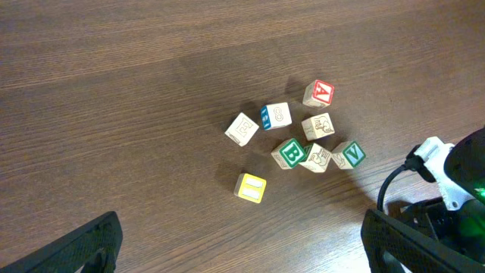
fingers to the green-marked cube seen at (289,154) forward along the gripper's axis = 21.1 centimeters
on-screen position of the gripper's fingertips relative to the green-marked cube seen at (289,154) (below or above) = Below
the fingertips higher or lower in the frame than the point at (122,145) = Lower
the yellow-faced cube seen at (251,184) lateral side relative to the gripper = Right
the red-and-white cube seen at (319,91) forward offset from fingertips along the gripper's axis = 27.3 centimeters
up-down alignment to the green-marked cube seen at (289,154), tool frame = Down: 9.1 centimeters
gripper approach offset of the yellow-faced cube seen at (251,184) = 17.9 centimeters
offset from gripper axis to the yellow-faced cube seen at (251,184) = Right: 1.1 centimeters, then down: 11.6 centimeters
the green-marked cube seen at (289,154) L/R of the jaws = Right
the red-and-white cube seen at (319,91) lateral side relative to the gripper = Right
